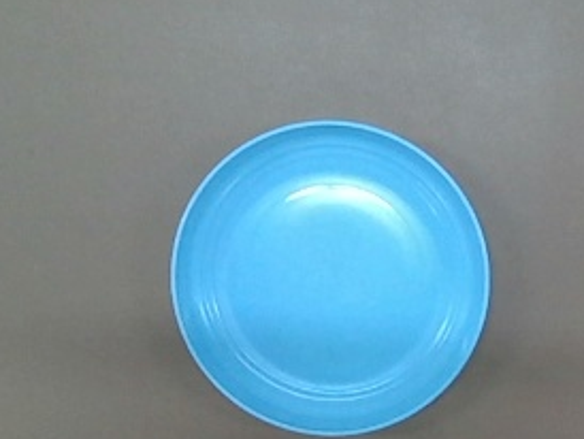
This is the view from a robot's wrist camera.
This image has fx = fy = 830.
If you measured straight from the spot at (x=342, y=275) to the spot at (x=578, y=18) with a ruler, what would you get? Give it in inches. 8.6 inches
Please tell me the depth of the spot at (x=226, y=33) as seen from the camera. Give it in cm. 53.7 centimetres
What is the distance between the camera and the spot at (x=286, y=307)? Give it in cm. 53.7 centimetres
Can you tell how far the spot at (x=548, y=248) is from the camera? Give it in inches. 20.6 inches
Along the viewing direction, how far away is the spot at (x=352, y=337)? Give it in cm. 53.3 centimetres
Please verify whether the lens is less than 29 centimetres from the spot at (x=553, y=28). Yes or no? No
